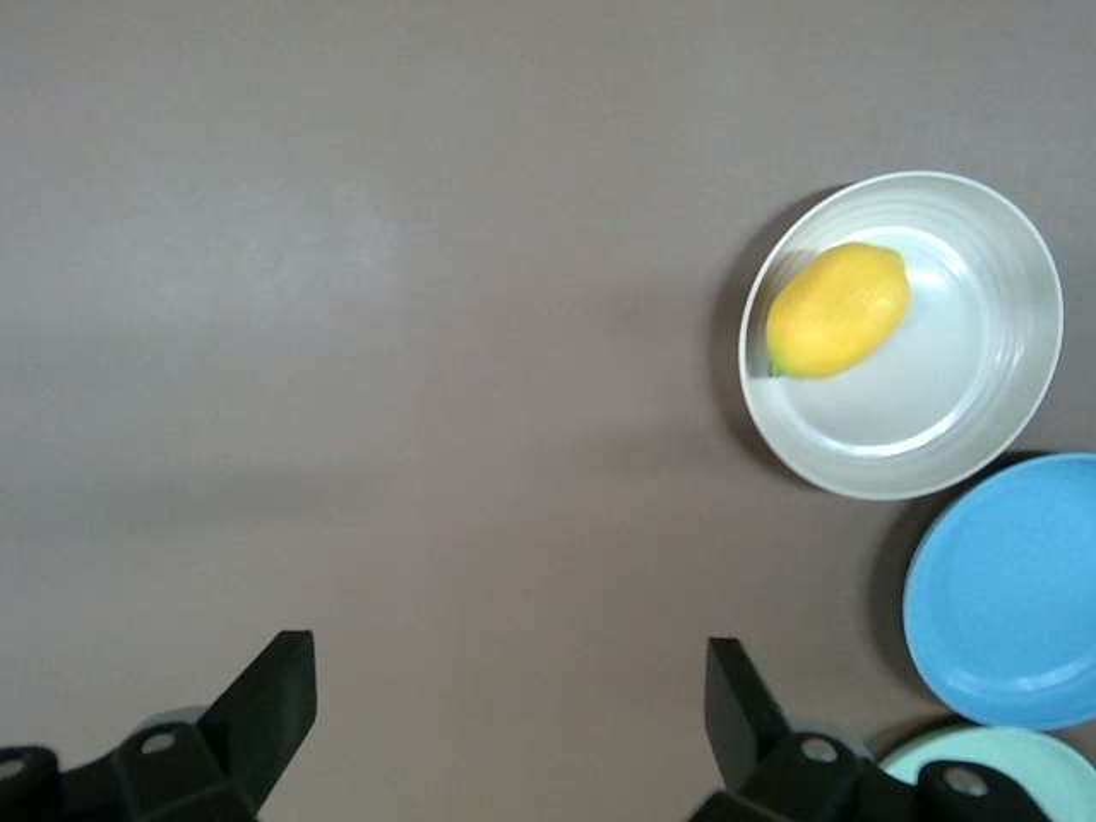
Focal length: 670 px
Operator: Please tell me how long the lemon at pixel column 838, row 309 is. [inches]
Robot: 3.6 inches
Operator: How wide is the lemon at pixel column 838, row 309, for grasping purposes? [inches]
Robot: 2.4 inches
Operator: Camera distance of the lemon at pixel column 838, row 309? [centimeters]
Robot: 36.0 centimeters
